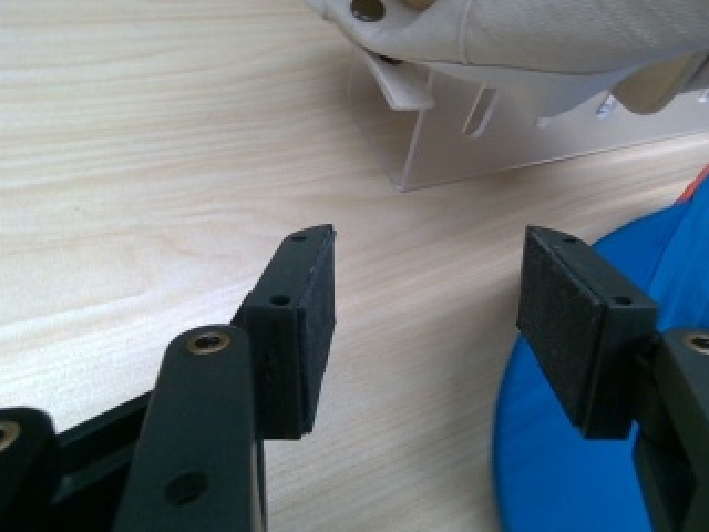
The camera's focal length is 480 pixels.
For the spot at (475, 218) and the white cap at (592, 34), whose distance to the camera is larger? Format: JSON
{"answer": "spot at (475, 218)"}
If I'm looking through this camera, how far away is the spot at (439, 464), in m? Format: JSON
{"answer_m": 0.149}
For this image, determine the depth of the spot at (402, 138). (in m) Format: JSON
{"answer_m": 0.234}
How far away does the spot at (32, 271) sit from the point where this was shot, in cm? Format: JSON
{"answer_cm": 17.2}
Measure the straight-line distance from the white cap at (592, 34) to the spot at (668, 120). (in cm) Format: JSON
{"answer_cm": 19.0}
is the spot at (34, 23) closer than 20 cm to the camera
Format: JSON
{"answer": false}
